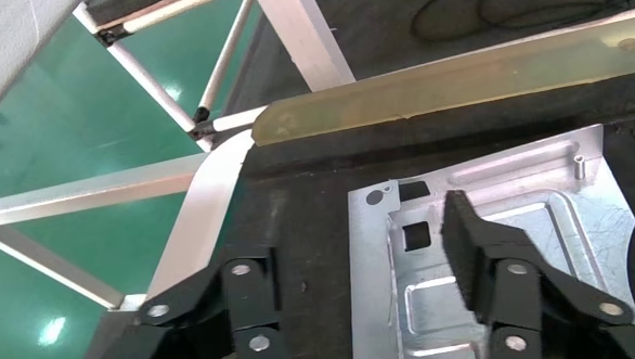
Input: Could you estimate how far pixel (x=634, y=46) is from the camera? Answer in a sentence.
Output: The estimated depth of pixel (x=634, y=46) from the camera is 239mm.
Input: Could you estimate how far pixel (x=506, y=46) is from the camera? Answer in a sentence.
Output: The estimated depth of pixel (x=506, y=46) from the camera is 279mm.
Input: Could you estimate how far pixel (x=371, y=45) is from the camera? Answer in a sentence.
Output: The estimated depth of pixel (x=371, y=45) from the camera is 1082mm.
Input: Could you estimate how far pixel (x=538, y=174) is from the camera? Answer in a sentence.
Output: The estimated depth of pixel (x=538, y=174) from the camera is 220mm.
